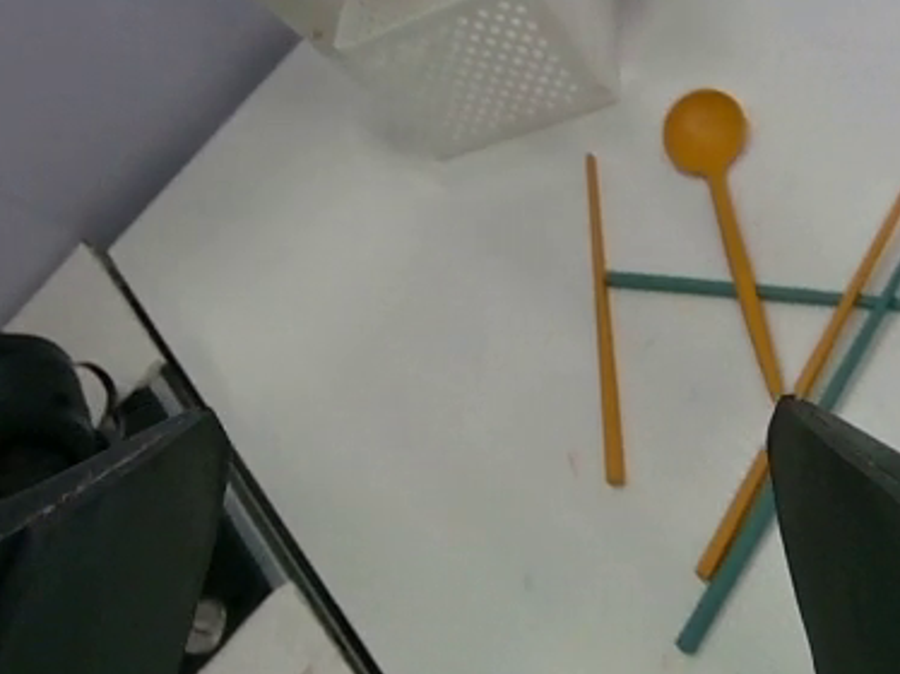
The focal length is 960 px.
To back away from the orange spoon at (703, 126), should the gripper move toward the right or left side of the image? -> Left.
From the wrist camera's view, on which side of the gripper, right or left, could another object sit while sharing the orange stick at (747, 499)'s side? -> Right.
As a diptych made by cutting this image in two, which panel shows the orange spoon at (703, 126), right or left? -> Right.
